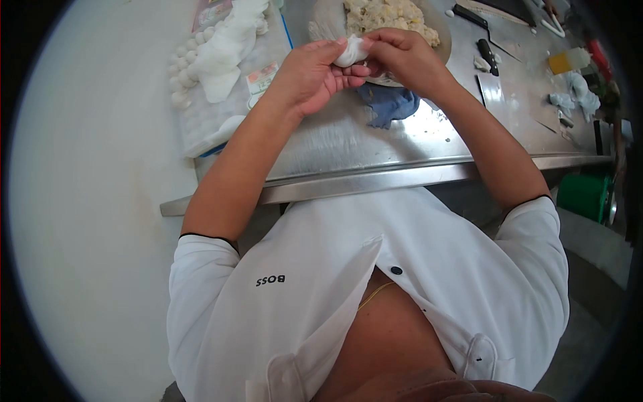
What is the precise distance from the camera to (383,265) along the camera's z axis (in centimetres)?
17.7

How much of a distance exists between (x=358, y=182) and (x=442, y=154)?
26.5 cm

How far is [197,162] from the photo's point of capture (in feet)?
1.558

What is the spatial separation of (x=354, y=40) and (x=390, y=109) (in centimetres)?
21.5

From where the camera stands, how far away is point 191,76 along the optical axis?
0.327 meters

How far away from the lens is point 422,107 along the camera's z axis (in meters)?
0.404

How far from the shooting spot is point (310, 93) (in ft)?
0.715

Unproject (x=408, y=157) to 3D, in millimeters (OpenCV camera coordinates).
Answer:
(184, -79, 422)

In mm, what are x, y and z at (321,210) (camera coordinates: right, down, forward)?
(-5, 23, 279)

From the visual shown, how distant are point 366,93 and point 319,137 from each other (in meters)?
0.143

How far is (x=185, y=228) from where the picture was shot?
0.796ft

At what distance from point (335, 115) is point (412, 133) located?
0.173 m

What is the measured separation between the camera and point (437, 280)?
0.148 metres

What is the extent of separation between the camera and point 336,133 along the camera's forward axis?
16.94 inches

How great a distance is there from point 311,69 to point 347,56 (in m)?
0.066

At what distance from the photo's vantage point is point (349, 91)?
16.05 inches

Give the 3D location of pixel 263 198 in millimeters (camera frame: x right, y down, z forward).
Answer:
(-100, 7, 325)
